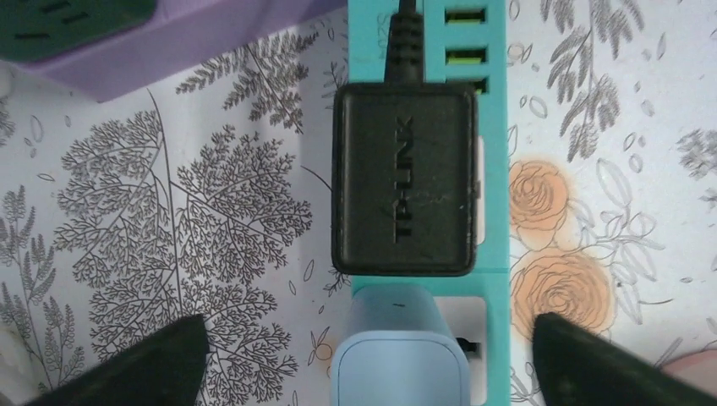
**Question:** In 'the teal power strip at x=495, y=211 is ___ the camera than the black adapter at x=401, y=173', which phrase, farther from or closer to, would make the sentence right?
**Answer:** farther from

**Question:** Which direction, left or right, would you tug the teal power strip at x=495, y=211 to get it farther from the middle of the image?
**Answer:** right

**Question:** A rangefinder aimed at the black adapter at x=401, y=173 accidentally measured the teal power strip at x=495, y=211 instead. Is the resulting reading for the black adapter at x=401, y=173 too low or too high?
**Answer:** too high

